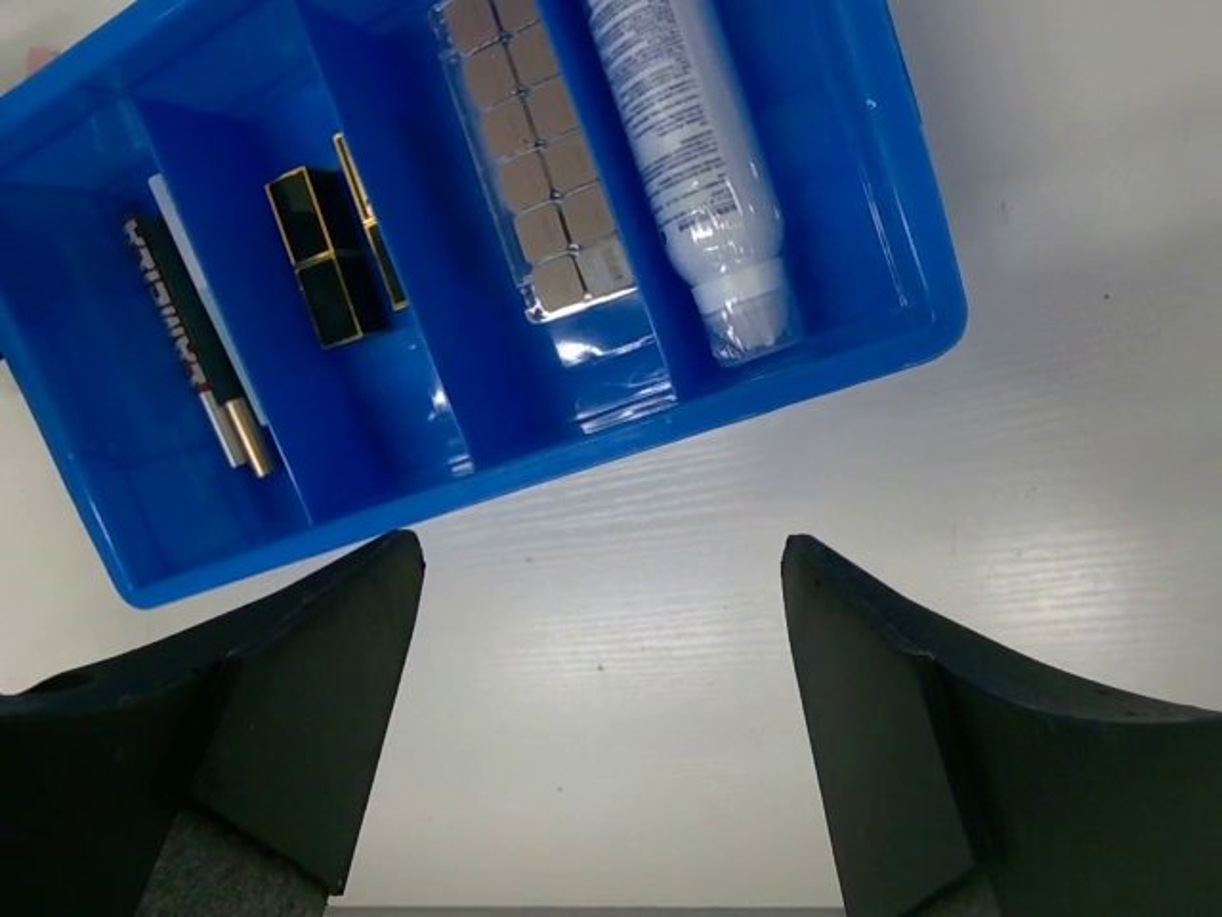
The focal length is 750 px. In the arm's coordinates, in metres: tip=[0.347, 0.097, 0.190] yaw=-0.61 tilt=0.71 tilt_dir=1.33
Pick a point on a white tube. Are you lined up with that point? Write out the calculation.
White tube: at (669, 65)
Going straight down, the gripper lands at: (739, 413)
Error right in the picture ≈ -0.019 m
Error up in the picture ≈ 0.122 m
Picture right, in the arm's axes = (cos(yaw), sin(yaw)) = (cos(-0.61), sin(-0.61)) = (0.820, -0.573)
Picture up, in the arm's axes = (-sin(yaw), cos(yaw)) = (0.573, 0.820)
Move = error right × picture right + error up × picture up = -0.019 × (0.820, -0.573) + 0.122 × (0.573, 0.820) = (0.054, 0.111) m
Target = tip + move = (0.347, 0.097) + (0.054, 0.111) = (0.401, 0.208) m
Distance to move = √(0.054² + 0.111²) = 0.123 m
Lined up (within 0.02 m)? 0.123 ≥ 0.02, so no
